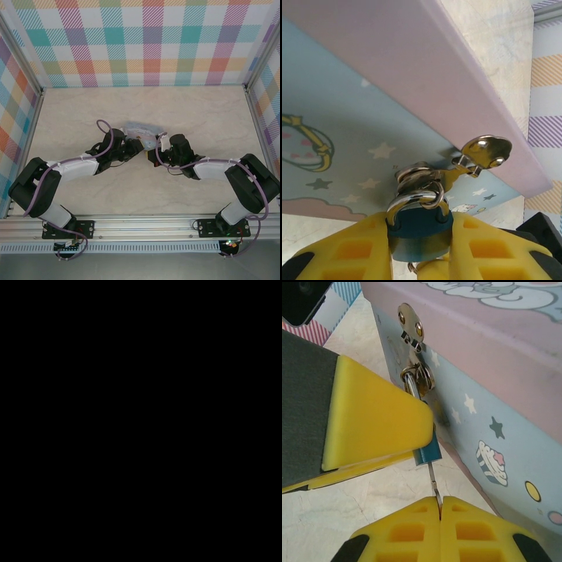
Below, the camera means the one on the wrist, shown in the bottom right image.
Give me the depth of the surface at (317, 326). 59.4 cm
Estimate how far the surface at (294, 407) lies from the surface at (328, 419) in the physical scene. 1.0 cm
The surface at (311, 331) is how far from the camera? 59.0 cm
